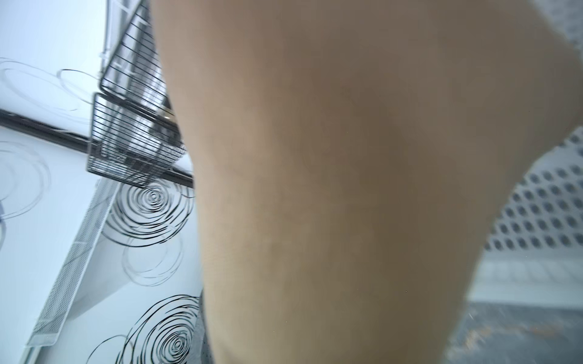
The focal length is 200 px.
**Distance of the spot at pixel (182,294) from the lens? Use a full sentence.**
From where the picture was taken, the spot at pixel (182,294) is about 78.1 cm away.

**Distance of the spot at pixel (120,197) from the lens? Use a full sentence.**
From where the picture was taken, the spot at pixel (120,197) is about 71.8 cm away.

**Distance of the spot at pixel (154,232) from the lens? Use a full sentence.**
From where the picture was taken, the spot at pixel (154,232) is about 76.2 cm away.

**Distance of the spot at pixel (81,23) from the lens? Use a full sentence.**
From where the picture was taken, the spot at pixel (81,23) is about 32.9 cm away.

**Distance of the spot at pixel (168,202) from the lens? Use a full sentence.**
From where the picture was taken, the spot at pixel (168,202) is about 81.3 cm away.

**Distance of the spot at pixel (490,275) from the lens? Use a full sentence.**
From where the picture was taken, the spot at pixel (490,275) is about 23.5 cm away.

